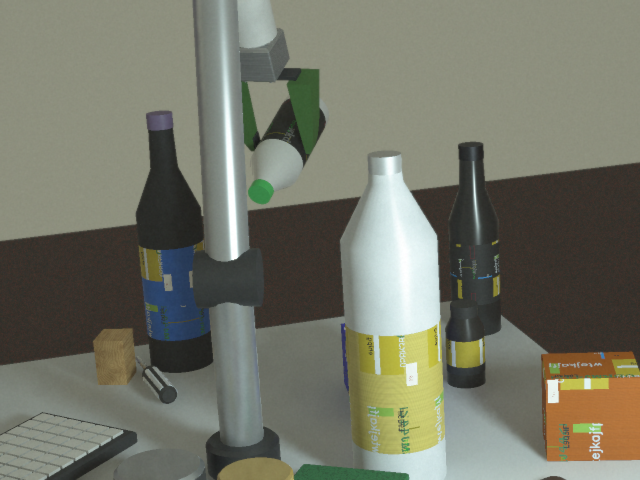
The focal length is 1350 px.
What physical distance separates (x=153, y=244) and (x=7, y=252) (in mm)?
4088

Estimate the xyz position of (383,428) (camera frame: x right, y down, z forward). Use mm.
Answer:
(58, 172, 1233)

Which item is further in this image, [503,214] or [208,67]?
[503,214]

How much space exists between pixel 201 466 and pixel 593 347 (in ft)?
9.678

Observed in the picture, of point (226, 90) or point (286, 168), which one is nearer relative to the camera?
point (226, 90)

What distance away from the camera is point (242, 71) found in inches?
65.28

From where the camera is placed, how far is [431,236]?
1209mm

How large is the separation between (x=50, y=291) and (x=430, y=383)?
386.1cm

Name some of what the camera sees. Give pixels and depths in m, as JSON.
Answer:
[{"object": "box", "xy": [591, 406], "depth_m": 1.274}, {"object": "bottle", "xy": [465, 345], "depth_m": 1.469}]

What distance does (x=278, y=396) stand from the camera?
1494 millimetres

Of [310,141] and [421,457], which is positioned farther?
[310,141]

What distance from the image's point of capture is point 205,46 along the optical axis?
4.037ft

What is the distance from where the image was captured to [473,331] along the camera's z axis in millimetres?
1467

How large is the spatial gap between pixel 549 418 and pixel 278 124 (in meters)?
0.628

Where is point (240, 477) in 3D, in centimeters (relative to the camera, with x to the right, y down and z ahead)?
(-6.3, 18.9, 108.0)

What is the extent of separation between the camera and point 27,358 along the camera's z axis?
4265 millimetres

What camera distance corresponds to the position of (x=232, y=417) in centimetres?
128.0

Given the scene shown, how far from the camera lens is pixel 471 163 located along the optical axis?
1.596m
